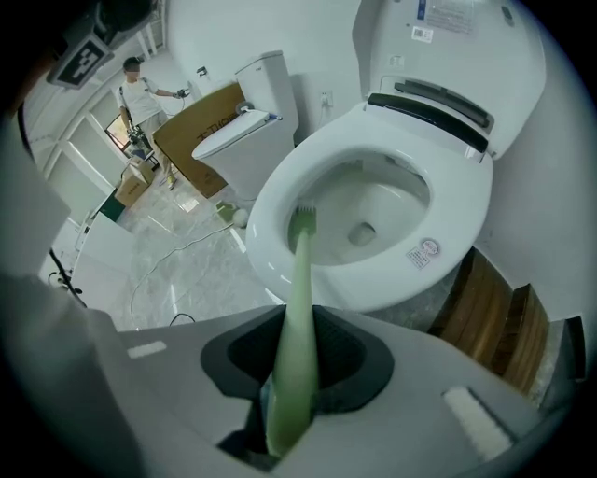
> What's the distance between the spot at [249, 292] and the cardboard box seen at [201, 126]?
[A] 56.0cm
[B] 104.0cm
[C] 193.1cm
B
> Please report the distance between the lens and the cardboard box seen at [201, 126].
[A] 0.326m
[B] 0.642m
B
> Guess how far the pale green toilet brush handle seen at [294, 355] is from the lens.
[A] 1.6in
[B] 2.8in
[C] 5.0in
B
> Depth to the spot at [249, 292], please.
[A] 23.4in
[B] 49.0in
A
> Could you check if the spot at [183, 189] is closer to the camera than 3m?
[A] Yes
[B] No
A
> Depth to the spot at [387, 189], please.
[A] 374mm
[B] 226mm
A
